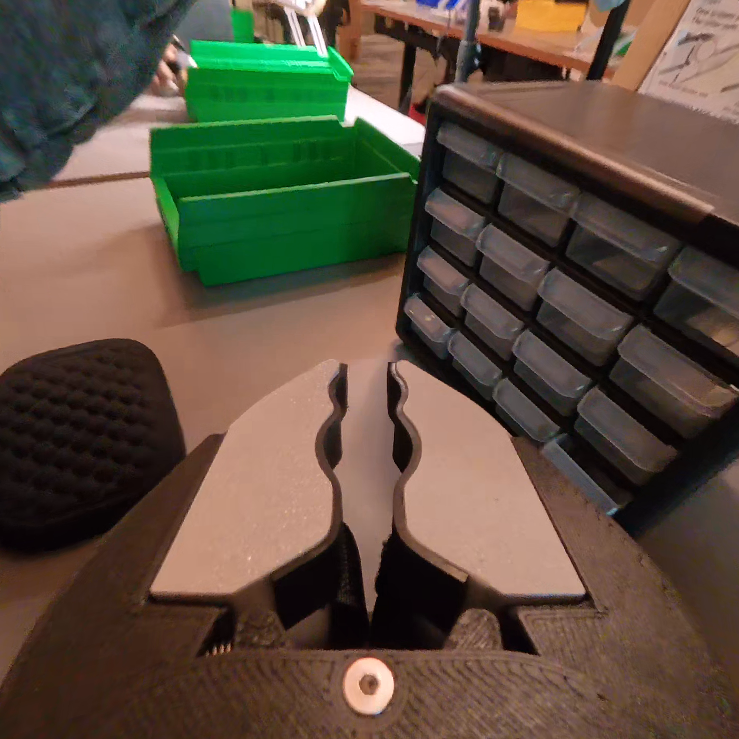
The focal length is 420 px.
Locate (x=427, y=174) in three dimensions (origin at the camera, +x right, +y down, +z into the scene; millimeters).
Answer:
(43, -143, 323)

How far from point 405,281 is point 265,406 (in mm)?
302

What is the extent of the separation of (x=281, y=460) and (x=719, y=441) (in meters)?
0.203

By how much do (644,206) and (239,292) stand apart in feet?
1.279

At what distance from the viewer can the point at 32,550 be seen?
0.850 feet

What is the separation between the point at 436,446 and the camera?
91 mm

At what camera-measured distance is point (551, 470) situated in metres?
0.086

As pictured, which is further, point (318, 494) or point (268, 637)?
point (318, 494)

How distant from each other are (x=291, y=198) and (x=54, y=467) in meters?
0.313

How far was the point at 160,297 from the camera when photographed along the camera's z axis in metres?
0.460

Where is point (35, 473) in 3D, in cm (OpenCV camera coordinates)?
(-22.4, 7.1, 28.1)

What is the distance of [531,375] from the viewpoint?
0.300 m

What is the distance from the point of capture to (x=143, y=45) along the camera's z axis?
9.41 inches

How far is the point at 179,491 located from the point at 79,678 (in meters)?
0.032

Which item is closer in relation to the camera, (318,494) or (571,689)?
(571,689)

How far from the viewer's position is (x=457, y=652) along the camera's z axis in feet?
0.171

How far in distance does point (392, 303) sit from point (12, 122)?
1.096 feet

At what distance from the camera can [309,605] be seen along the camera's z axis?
72mm

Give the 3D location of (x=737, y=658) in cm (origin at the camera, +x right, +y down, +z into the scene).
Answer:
(22.3, 17.6, 24.7)

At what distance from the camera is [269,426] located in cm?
9.7
